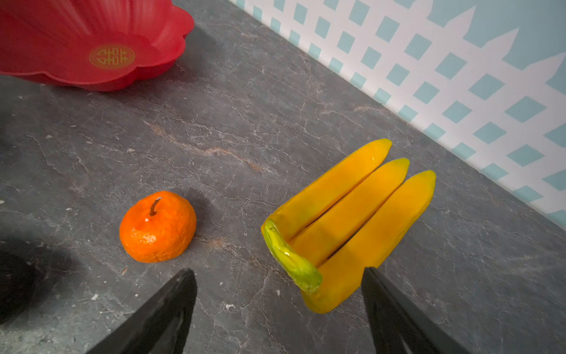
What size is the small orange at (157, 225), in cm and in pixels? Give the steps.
Actual size ≈ 5.7 cm
Endpoints: (144, 197), (172, 258)
Size in the image = √((172 − 144)² + (258 − 197)²) = 67 px
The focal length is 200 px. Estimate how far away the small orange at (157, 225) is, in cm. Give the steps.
Depth = focal length × actual size ÷ size in the image = 200 × 5.7 ÷ 67 = 17.0 cm
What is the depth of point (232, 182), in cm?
24.6
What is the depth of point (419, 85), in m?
0.370
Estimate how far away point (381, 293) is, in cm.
7.8
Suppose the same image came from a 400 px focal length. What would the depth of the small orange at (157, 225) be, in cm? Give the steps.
Depth = focal length × actual size ÷ size in the image = 400 × 5.7 ÷ 67 = 34.0 cm
